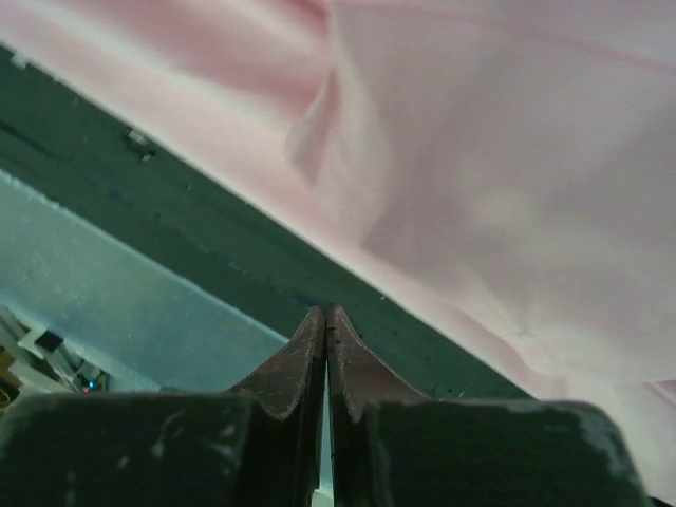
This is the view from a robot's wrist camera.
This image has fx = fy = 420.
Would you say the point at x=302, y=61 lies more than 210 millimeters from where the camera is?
No.

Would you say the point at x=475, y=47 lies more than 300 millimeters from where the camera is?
No.

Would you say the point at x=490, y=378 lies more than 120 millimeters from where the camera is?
Yes.

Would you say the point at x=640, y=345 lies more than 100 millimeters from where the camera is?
Yes.

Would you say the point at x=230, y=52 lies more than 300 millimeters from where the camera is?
No.

